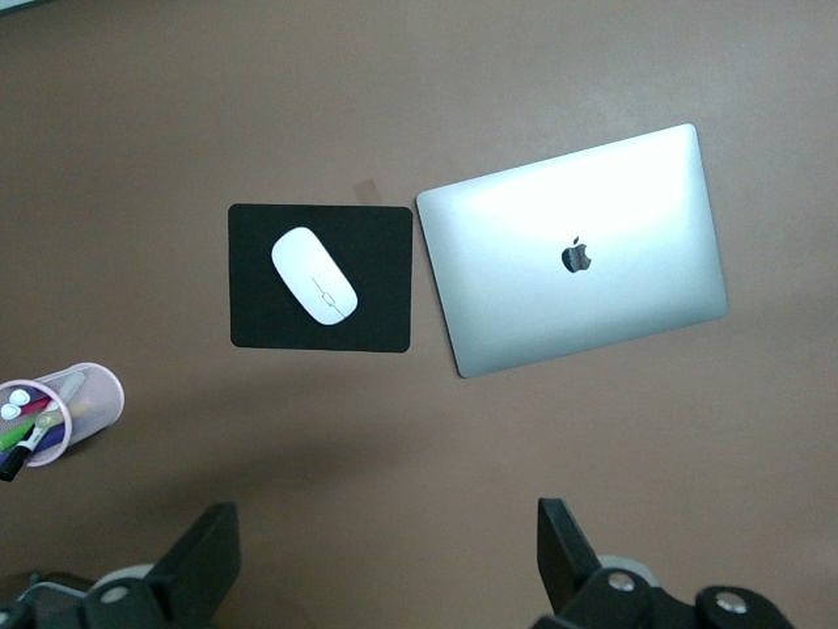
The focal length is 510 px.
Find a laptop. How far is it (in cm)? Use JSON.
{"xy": [578, 252], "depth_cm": 54.7}
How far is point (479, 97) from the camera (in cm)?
53.7
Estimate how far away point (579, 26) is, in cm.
52.4
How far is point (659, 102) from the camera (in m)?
0.53
